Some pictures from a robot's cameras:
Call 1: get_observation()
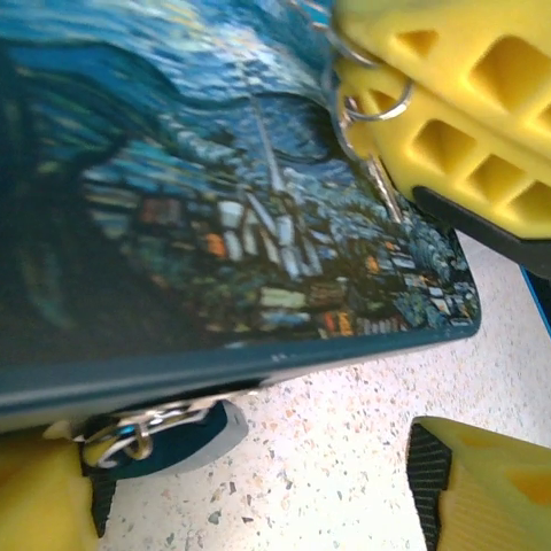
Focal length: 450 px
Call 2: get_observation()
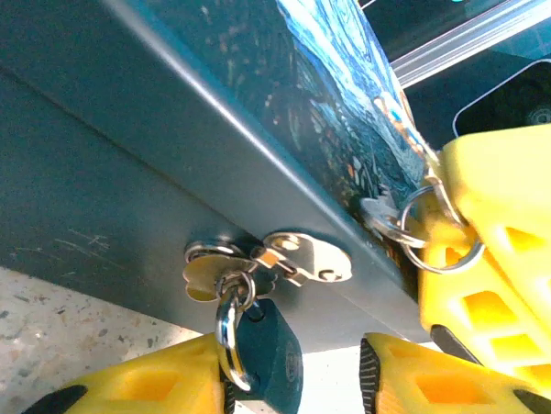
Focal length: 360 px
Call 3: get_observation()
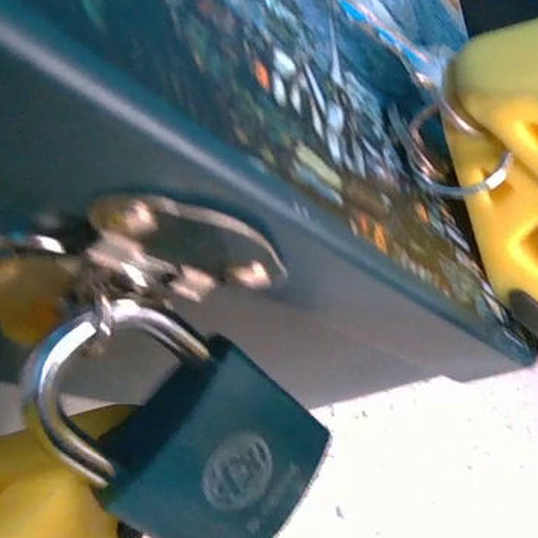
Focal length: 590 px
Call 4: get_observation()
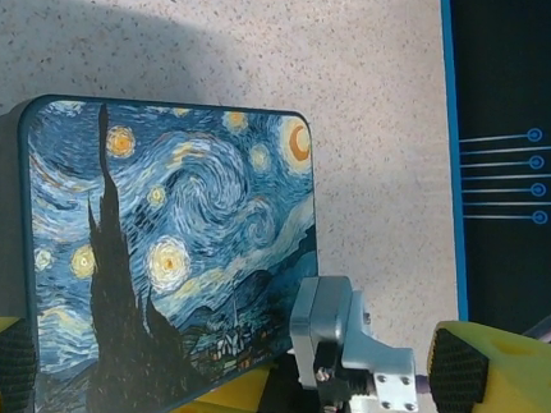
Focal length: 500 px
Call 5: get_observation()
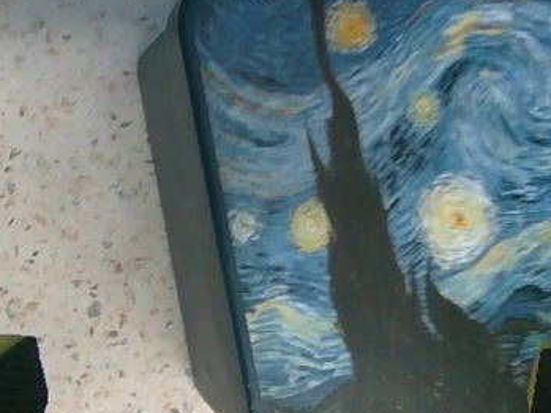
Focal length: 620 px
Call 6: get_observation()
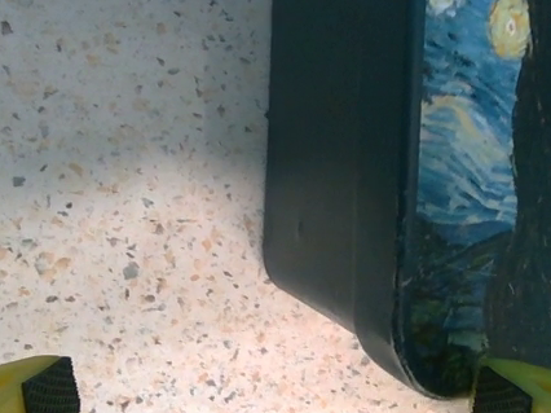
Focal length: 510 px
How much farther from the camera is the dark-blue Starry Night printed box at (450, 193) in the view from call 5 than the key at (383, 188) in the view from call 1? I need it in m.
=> 0.065
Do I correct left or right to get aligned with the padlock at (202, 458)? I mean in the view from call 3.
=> left
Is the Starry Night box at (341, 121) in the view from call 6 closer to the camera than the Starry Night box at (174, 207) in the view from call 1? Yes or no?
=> No.
